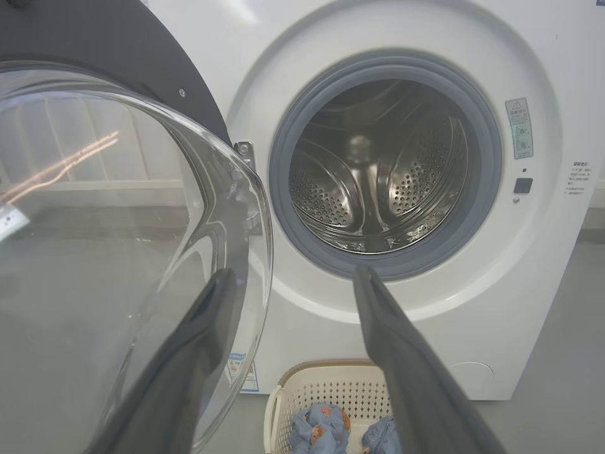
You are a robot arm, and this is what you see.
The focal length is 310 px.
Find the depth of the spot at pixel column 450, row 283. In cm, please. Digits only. 50.8
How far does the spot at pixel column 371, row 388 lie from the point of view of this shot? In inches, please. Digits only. 22.7
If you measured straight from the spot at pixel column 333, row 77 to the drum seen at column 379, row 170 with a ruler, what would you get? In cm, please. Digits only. 16.1
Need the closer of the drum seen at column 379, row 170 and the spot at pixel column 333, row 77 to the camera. spot at pixel column 333, row 77
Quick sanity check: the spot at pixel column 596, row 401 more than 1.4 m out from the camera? nope
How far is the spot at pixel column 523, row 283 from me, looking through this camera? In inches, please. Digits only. 18.8
